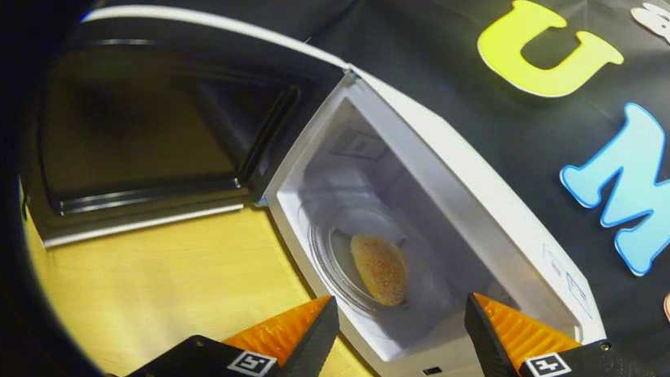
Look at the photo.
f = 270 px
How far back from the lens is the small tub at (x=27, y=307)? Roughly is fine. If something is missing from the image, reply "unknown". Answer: unknown
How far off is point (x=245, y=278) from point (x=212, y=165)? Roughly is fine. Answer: Close to 15 cm.
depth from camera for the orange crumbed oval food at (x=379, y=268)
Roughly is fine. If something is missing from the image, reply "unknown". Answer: About 32 cm from the camera.
